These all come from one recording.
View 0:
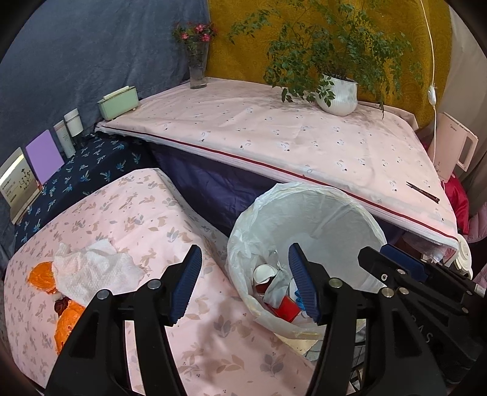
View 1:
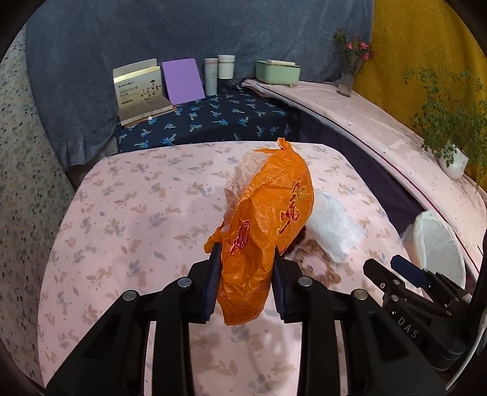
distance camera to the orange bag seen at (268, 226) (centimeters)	9.6
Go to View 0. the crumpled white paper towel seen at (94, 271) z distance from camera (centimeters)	19.2
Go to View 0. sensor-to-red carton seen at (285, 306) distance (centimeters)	36.7
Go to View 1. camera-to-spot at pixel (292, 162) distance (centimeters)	12.7
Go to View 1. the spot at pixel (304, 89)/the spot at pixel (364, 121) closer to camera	spot at pixel (364, 121)
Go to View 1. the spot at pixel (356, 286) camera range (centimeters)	21.3
